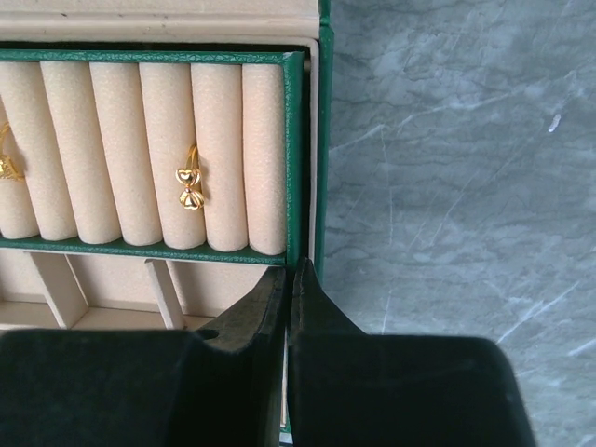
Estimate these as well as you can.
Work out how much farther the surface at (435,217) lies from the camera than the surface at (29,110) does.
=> 3.4 inches
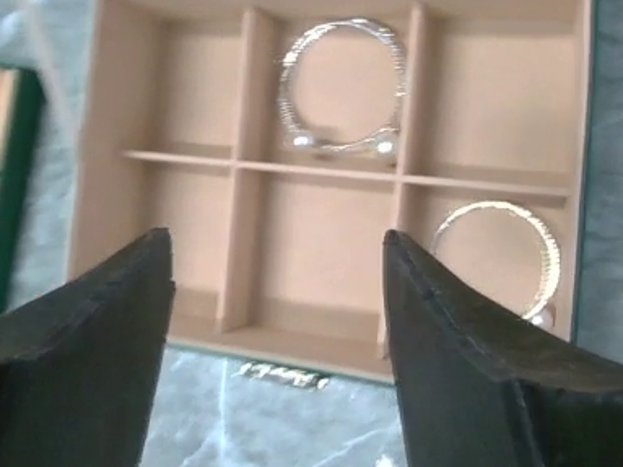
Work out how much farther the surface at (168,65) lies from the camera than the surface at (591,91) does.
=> 2.4 inches
